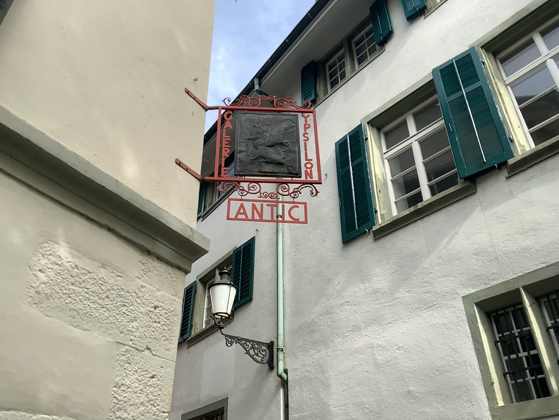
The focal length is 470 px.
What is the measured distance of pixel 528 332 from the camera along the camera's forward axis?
4379mm

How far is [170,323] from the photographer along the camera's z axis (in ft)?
6.96

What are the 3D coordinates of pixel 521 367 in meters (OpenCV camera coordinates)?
(2.31, 1.47, 4.36)

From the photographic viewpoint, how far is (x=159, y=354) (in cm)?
202

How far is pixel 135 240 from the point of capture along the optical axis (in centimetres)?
209

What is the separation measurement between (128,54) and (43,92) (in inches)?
26.5

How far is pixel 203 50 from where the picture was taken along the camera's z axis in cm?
315

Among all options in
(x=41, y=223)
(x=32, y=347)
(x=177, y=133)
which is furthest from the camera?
(x=177, y=133)

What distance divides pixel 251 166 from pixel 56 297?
135cm

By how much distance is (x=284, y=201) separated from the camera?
2.63 m

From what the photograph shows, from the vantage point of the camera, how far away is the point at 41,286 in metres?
1.65

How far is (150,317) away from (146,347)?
0.44 ft

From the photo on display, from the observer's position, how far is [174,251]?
7.48 feet

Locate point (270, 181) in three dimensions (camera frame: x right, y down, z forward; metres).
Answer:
(-0.02, -0.16, 2.66)

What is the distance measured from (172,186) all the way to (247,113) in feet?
2.54

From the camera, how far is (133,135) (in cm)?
231

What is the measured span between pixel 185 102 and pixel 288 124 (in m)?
0.64

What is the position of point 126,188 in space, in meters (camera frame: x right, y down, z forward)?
(-0.65, -0.10, 2.05)

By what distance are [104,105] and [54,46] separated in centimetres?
32

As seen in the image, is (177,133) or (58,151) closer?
(58,151)

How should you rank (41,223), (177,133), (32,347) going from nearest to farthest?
1. (32,347)
2. (41,223)
3. (177,133)
